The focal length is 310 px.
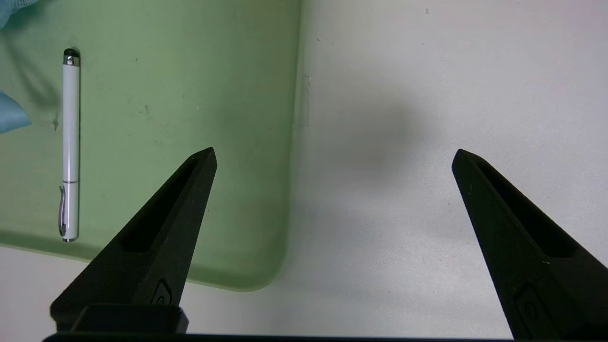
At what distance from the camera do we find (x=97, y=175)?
22.6 centimetres

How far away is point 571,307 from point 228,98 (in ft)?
0.62

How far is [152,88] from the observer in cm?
20.7

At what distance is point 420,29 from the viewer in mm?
174

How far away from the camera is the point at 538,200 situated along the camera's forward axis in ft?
0.58

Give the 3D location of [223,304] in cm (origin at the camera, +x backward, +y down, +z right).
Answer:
(-22.7, 9.7, -6.2)

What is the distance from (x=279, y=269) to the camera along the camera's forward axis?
0.21 meters

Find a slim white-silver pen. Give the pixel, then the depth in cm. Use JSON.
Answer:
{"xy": [71, 142], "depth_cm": 21.8}

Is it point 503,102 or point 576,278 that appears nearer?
point 576,278

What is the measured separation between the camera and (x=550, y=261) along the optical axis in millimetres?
70

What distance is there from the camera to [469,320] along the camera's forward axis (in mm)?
196

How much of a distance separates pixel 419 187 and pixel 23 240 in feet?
1.00

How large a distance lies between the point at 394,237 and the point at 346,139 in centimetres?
7.0

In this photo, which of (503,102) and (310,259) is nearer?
(503,102)

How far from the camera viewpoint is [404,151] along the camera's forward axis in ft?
0.61

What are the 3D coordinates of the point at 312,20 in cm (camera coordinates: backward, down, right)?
(-18.3, -9.1, 0.3)

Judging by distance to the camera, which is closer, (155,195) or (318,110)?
(155,195)

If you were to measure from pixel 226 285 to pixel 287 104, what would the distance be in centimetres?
13.4
